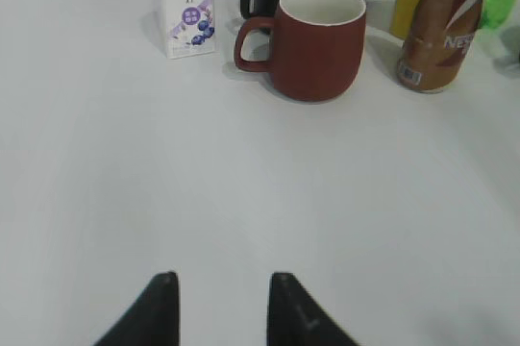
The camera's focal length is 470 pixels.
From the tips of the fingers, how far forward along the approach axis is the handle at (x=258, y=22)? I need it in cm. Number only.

36.4

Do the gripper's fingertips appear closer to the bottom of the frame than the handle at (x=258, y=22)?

yes

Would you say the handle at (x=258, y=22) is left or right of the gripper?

right

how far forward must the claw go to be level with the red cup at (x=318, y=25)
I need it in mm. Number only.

311

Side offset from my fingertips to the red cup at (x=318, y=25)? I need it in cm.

8.2 right

